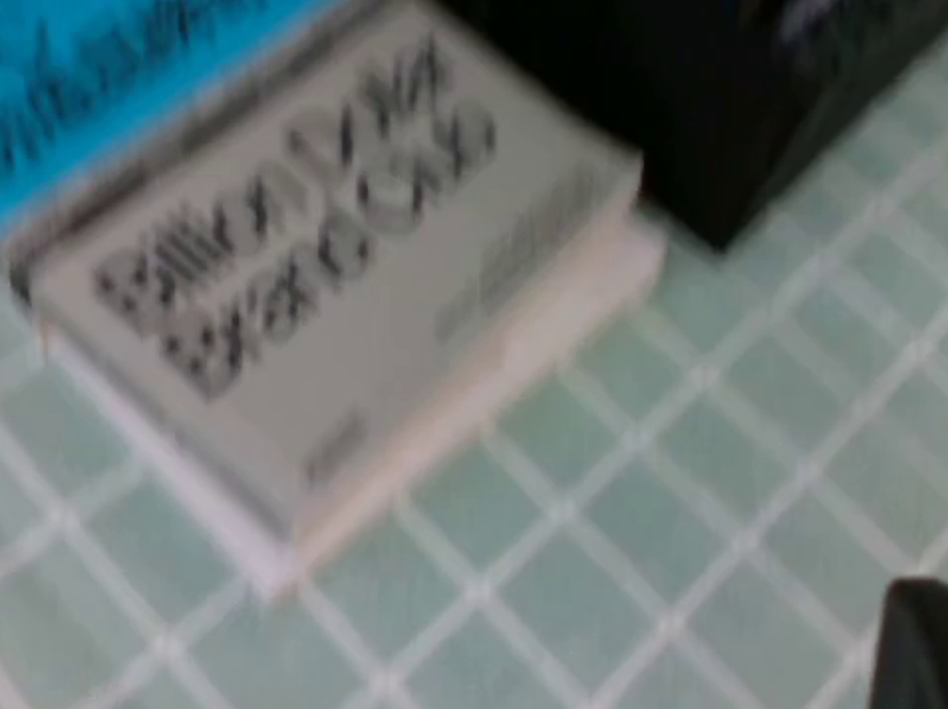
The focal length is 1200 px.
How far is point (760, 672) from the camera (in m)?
0.353
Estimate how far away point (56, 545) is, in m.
0.322
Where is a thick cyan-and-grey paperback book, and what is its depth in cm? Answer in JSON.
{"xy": [344, 229], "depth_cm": 35.5}
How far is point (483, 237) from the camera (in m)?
0.365
